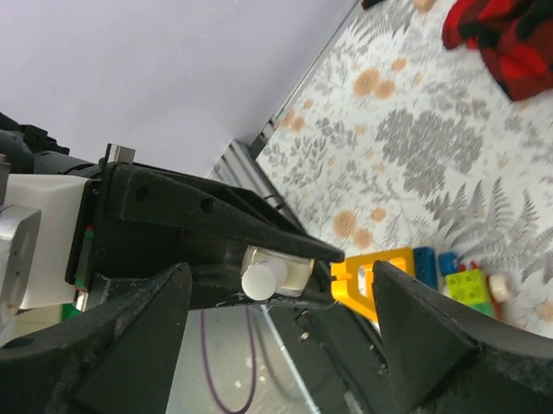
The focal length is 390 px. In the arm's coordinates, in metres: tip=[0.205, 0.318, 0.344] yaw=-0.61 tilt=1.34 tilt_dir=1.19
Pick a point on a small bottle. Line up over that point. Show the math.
Small bottle: pixel (275, 272)
Spot straight below the gripper: (528, 328)
Offset right in the picture: about -0.023 m
Offset up in the picture: about 0.006 m
Picture right, in the arm's axes = (cos(yaw), sin(yaw)) = (cos(-0.61), sin(-0.61)) = (0.820, -0.573)
Picture up, in the arm's axes = (-sin(yaw), cos(yaw)) = (0.573, 0.820)
Move = offset right * picture right + offset up * picture up = -0.023 * (0.820, -0.573) + 0.006 * (0.573, 0.820) = (-0.015, 0.018) m
New position = tip + move = (0.205, 0.318) + (-0.015, 0.018) = (0.190, 0.336) m
Distance to move = sqrt((-0.015)^2 + 0.018^2) = 0.023 m
Lined up before the move (within 0.02 m)? 0.023 >= 0.02, so no
